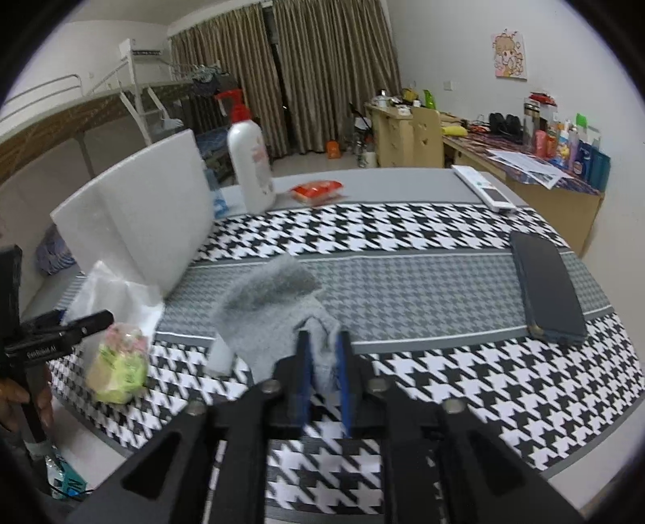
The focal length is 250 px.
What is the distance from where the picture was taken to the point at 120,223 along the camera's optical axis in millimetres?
175

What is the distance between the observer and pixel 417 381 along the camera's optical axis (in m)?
0.152

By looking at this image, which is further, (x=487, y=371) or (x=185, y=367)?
(x=185, y=367)

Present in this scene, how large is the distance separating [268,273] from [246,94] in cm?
397.1

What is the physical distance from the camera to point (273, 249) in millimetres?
294

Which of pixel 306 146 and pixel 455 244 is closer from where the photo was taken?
pixel 455 244

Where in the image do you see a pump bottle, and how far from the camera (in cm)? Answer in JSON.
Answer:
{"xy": [249, 161], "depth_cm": 31.4}

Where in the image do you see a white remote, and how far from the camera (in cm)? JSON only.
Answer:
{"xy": [481, 192], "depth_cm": 32.1}

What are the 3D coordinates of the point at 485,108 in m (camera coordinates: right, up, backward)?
(1.051, 1.072, -1.060)

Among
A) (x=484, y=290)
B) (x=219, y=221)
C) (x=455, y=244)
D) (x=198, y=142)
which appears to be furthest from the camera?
(x=198, y=142)

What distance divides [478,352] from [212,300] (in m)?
0.251

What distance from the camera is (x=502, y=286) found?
20.1 centimetres

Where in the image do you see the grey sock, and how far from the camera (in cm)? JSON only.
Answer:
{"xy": [267, 315], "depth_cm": 14.5}

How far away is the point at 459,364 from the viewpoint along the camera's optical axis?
0.154m

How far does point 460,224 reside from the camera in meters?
0.289

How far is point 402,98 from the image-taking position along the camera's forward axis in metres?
2.197

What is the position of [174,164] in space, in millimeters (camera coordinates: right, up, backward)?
(-184, 136, -244)

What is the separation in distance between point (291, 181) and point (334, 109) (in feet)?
11.265

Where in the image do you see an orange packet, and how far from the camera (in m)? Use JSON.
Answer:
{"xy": [318, 189], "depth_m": 0.355}

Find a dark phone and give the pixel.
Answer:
(548,286)

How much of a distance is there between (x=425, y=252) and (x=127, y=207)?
31.5 centimetres

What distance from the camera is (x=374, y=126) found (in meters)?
2.443
